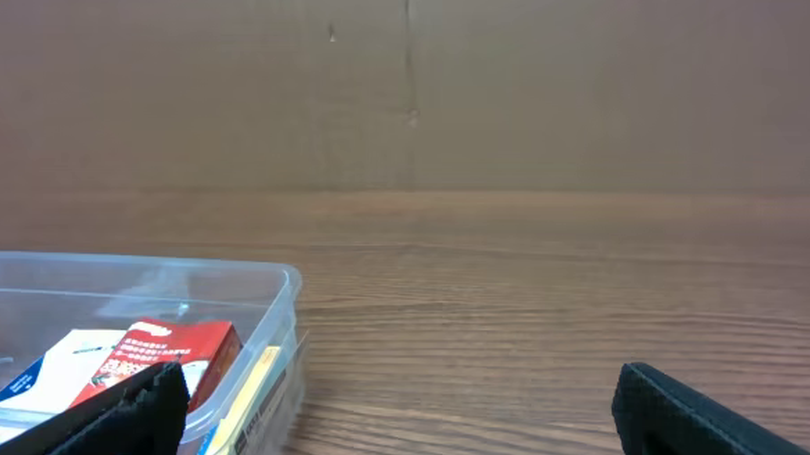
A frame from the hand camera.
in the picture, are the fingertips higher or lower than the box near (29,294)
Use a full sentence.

In the picture, the fingertips appear lower than the box near (29,294).

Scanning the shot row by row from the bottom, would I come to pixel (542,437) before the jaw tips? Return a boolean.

True.

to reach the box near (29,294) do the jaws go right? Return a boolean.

false

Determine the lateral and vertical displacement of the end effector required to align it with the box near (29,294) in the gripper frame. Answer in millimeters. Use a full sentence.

The sideways and vertical offset from the gripper's axis to the box near (29,294) is 292 mm to the left and 128 mm down.

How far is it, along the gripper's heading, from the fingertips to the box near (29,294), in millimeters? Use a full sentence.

The box near (29,294) lies ahead of the gripper tips, along the gripper axis, by 225 mm.

